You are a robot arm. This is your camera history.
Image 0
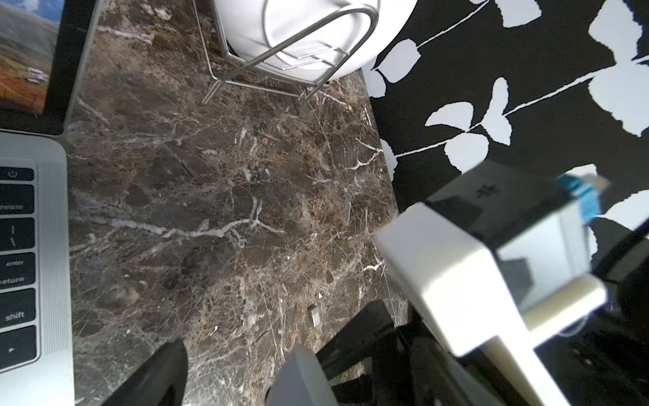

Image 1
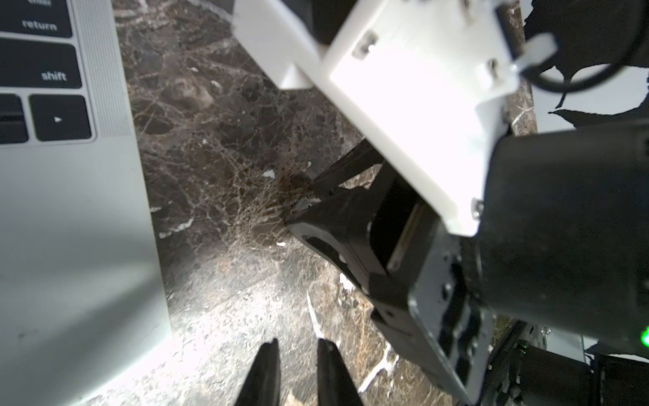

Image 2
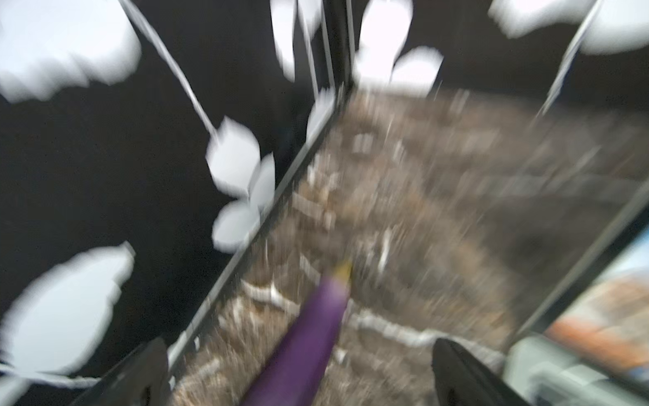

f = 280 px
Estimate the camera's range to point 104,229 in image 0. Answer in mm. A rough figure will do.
180 millimetres

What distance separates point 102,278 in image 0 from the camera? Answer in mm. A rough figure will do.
174 millimetres

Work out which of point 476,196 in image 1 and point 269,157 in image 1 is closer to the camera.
Point 476,196 in image 1

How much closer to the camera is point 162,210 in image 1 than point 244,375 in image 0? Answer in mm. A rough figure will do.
119 millimetres

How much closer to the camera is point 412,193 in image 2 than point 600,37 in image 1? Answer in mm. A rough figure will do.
112 millimetres

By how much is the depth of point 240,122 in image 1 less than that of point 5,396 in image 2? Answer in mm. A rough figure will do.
34 millimetres

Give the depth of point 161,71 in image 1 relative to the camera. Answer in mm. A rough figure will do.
128 millimetres

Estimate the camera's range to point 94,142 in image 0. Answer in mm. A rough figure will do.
184 millimetres

